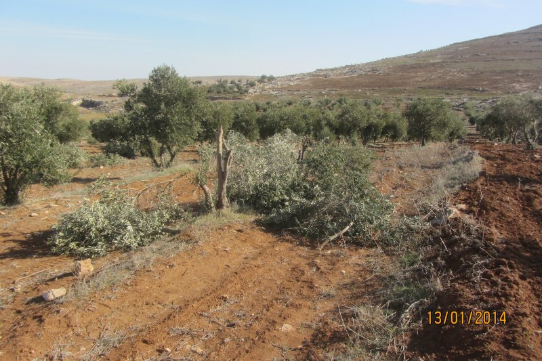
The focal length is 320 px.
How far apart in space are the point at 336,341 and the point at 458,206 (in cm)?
486

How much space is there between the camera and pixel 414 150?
56.0ft

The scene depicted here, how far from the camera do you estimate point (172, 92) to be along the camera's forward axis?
16047 mm

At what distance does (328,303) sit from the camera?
460 centimetres

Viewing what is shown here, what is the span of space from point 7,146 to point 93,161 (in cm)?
1269

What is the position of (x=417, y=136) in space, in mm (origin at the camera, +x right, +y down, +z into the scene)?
(11212, -3382, 24750)

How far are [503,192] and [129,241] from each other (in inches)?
338

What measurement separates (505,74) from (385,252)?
74835 millimetres

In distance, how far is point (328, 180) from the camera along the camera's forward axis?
8.32 meters

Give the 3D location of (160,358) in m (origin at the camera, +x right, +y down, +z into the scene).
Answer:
(-1.23, 1.99, 3.60)

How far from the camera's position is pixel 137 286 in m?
5.03

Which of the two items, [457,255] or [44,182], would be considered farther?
[44,182]

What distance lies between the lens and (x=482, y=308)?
3.71 meters

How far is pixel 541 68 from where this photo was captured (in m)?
62.1

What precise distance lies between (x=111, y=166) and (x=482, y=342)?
21961 millimetres

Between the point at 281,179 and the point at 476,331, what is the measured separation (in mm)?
5986

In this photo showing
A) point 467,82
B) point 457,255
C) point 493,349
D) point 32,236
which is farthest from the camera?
point 467,82

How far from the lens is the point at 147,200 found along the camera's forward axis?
823 centimetres

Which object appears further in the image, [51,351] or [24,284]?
[24,284]

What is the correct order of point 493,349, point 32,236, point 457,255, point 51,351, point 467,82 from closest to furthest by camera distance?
point 493,349 → point 51,351 → point 457,255 → point 32,236 → point 467,82

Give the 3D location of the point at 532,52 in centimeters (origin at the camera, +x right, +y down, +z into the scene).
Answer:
(6155, -3010, 7575)

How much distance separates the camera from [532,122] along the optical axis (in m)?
23.0

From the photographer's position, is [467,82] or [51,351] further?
[467,82]
